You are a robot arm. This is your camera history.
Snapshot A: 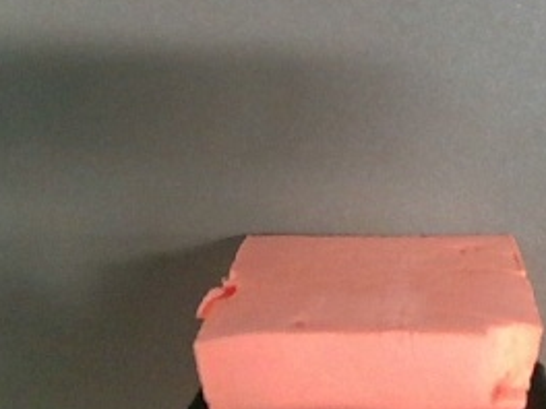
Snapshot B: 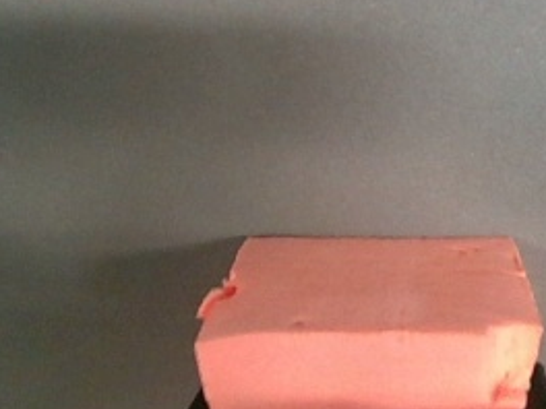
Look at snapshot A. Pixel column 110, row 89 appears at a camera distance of 196 mm.
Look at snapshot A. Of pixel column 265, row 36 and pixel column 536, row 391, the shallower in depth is pixel column 536, row 391.
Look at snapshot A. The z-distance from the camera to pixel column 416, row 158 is 185 mm.
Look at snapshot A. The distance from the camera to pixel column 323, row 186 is 191 mm.
